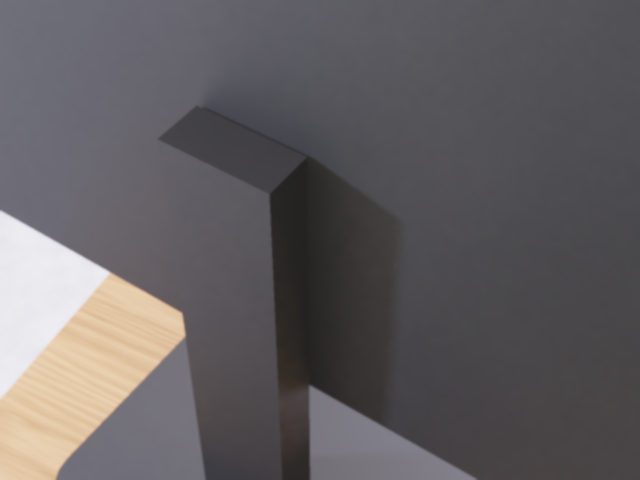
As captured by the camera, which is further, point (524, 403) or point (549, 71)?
point (524, 403)

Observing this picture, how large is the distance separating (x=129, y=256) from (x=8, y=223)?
1486 mm

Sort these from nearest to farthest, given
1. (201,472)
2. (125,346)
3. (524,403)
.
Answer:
(524,403) < (201,472) < (125,346)

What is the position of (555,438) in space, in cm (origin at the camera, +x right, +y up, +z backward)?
(9.7, -8.2, -45.9)

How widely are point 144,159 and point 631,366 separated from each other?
0.23 m

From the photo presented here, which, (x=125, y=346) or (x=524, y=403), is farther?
(x=125, y=346)

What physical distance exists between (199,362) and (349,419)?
0.519ft

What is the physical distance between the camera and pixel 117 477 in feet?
2.12

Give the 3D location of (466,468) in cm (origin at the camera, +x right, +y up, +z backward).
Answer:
(6.7, -10.5, -51.4)

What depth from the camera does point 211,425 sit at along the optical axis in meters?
0.58

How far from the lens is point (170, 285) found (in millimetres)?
570

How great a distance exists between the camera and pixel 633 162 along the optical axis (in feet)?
1.14

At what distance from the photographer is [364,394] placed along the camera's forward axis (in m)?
0.53

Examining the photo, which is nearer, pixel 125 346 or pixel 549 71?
pixel 549 71

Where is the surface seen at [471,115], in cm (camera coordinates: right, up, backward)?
(5.1, 4.2, -37.3)

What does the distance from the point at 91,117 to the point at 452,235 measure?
190 millimetres

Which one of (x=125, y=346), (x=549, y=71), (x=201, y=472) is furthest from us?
(x=125, y=346)

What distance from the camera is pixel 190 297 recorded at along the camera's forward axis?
0.51 metres

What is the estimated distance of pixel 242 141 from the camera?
1.452ft

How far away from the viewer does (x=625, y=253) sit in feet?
1.22

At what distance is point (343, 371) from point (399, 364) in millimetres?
40

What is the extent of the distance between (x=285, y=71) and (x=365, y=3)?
5.5 centimetres

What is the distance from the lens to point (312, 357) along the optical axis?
53.2 centimetres
